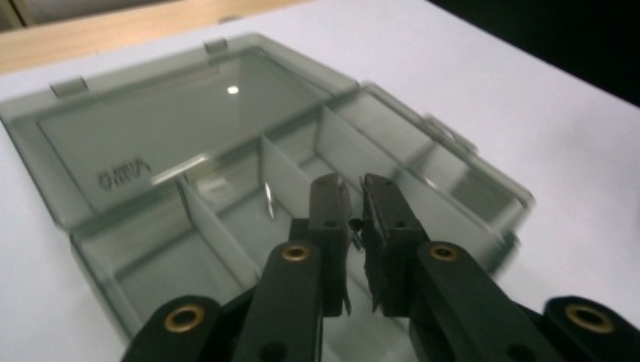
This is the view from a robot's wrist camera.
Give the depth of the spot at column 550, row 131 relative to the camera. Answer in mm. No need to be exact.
It's about 303mm away.

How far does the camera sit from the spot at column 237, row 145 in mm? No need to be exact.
Close to 178mm.

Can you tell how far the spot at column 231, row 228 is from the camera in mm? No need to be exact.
187mm.

